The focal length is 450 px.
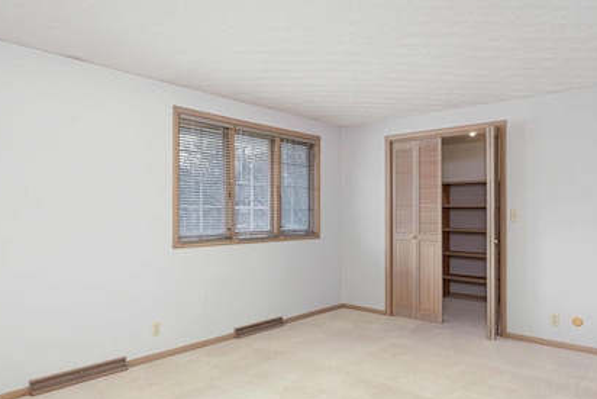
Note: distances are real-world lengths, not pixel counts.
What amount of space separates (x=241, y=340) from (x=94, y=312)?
144 centimetres

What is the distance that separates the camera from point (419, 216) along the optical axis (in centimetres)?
518

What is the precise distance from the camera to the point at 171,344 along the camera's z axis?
4017 mm

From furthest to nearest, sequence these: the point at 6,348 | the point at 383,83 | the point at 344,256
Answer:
the point at 344,256
the point at 383,83
the point at 6,348

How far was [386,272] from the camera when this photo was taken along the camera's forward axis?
545cm

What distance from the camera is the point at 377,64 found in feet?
11.1

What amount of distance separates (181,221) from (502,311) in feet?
10.9

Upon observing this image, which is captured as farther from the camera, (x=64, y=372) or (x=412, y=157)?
(x=412, y=157)

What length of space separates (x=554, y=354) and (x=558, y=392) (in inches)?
36.8

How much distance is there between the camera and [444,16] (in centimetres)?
255

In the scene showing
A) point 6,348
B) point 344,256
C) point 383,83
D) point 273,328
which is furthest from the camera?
point 344,256

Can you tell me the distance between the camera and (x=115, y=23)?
2.77 metres

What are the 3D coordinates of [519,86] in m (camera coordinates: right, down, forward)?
(1.98, -1.01, 3.96)

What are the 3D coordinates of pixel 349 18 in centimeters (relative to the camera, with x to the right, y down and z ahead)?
(30, -105, 260)

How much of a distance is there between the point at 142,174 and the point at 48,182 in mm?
741

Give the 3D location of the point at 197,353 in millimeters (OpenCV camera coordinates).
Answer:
(-899, 1380, 4041)

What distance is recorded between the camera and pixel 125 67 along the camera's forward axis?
11.8ft

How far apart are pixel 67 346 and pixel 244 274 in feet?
5.73

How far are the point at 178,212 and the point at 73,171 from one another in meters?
0.97

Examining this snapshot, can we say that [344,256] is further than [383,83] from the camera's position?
Yes

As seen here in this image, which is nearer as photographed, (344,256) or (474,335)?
(474,335)

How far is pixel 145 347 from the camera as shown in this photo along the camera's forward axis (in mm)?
3838

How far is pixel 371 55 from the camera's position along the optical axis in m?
3.20
